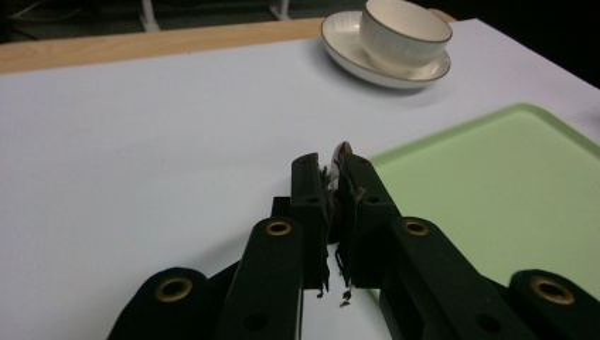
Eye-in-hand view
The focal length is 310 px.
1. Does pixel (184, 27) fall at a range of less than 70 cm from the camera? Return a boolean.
false
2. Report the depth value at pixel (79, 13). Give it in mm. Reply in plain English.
Looking through the camera, pixel (79, 13) is about 1550 mm away.
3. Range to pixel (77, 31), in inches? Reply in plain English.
Pixel (77, 31) lies at roughly 57.1 in from the camera.
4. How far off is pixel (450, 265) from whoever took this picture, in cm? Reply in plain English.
In camera coordinates, pixel (450, 265) has a depth of 6.0 cm.
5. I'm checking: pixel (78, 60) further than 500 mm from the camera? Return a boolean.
false
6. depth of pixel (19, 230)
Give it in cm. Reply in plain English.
Measured from the camera, pixel (19, 230) is 20.5 cm away.
